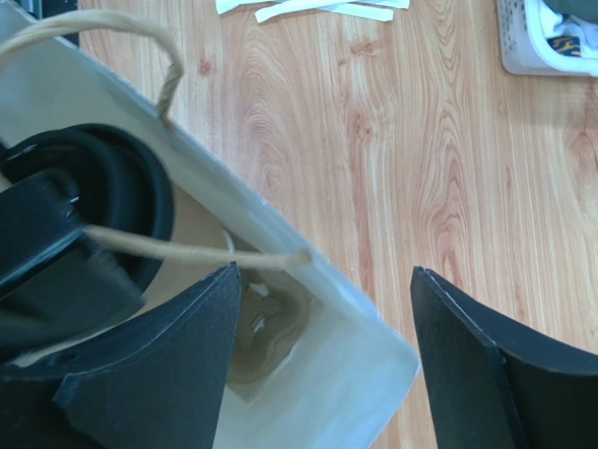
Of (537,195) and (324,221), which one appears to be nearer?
(324,221)

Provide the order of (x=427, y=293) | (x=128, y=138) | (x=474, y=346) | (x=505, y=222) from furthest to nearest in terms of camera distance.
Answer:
1. (x=505, y=222)
2. (x=128, y=138)
3. (x=427, y=293)
4. (x=474, y=346)

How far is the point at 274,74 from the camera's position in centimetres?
45.4

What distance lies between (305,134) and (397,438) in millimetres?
328

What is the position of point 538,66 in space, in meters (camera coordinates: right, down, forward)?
(0.252, -0.166, 0.442)

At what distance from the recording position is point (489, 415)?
0.078 metres

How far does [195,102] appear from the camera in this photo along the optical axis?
1.447ft

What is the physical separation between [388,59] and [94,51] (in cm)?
29.7

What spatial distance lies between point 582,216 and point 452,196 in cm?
16.8

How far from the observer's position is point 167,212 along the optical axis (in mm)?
168

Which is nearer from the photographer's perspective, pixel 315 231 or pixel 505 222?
pixel 315 231

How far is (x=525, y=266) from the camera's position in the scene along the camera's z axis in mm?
478

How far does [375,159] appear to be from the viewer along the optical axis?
0.462 m

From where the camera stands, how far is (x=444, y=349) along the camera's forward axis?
0.358 ft

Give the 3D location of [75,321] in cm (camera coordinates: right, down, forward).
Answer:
(-6.3, 2.7, 12.7)

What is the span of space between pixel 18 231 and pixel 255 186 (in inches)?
14.00

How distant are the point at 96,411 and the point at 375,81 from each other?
0.458m

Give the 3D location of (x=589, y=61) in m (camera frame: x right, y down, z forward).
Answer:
(0.270, -0.152, 0.387)

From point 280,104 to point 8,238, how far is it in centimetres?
38.8

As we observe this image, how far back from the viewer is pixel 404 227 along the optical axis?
1.514ft

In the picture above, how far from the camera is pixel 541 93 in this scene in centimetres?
49.7

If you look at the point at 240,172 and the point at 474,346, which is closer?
the point at 474,346

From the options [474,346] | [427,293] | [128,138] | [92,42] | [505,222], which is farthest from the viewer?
[505,222]
